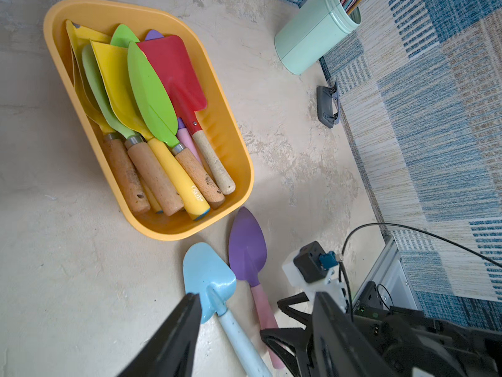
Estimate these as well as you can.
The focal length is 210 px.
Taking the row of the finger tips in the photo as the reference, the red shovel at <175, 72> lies above it.
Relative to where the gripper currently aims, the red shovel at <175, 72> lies 4.3 in left and 3.3 in up.
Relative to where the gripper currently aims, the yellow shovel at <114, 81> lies 6.1 in left and 3.0 in up.
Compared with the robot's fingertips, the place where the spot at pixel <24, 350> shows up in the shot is lower.
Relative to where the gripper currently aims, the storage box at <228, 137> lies 1.6 in left and 0.3 in up.
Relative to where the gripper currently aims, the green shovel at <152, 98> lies 5.0 in left and 2.3 in up.
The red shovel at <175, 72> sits 10.9 in from the camera.
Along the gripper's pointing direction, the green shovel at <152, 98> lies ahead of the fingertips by 8.1 in.
